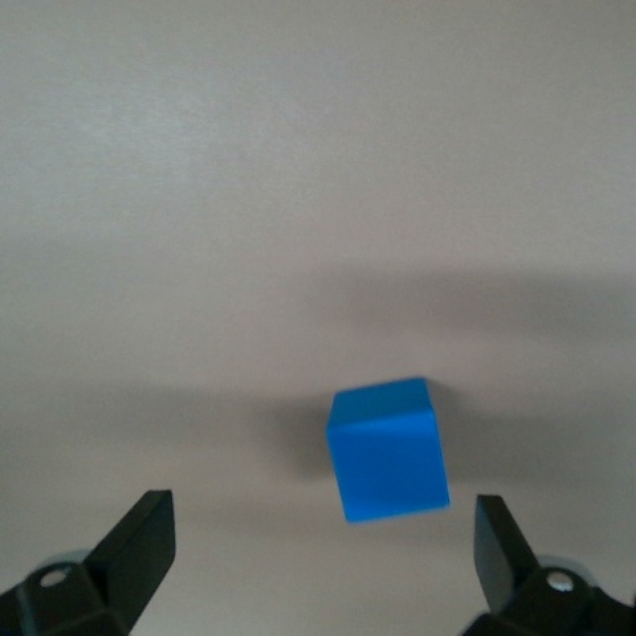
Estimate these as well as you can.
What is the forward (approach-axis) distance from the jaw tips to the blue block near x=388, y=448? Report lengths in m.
Approximately 0.066m.

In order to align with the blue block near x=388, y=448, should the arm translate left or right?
Right, no doubt.

